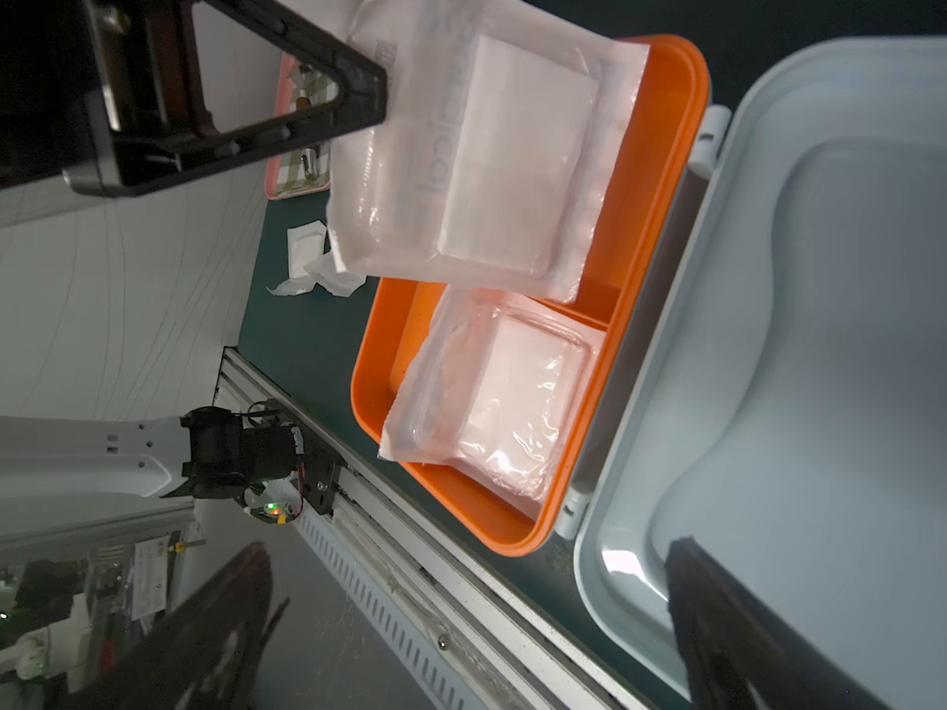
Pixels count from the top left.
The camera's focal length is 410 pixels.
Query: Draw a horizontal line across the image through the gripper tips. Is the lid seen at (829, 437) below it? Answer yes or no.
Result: No
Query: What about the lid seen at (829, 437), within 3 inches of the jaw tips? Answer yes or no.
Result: No
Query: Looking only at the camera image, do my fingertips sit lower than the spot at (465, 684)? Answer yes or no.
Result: No
